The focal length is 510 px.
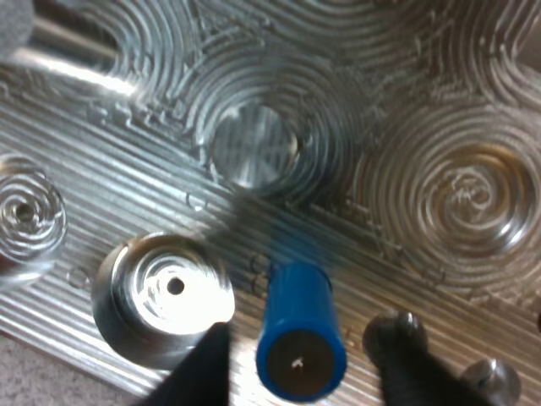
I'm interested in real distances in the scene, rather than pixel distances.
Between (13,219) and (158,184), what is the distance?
44 millimetres

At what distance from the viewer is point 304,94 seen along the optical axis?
0.139m

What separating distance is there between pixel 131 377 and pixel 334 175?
84mm

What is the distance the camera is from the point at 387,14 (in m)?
0.136

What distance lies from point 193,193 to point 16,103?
54 mm

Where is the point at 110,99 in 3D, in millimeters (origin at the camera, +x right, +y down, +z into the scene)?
(-45, -30, 141)

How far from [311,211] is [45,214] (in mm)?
75

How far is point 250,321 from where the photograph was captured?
0.150 meters

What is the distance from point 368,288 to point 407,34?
70 mm

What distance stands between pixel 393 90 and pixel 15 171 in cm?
10.7

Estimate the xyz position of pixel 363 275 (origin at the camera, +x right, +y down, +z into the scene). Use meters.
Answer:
(0.024, 0.018, 0.146)

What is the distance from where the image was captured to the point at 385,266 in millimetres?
146

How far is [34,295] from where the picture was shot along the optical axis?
15.1 cm

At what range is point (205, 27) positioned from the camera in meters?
0.137

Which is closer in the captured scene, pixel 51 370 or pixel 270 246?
pixel 270 246

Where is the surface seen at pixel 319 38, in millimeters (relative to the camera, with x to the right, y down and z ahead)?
(11, -46, 137)

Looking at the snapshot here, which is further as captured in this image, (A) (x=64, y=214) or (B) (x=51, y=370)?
(B) (x=51, y=370)

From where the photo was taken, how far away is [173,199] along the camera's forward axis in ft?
0.475

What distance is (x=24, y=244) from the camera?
0.150 m

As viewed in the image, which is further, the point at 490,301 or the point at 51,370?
the point at 51,370

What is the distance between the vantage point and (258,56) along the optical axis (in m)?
0.138
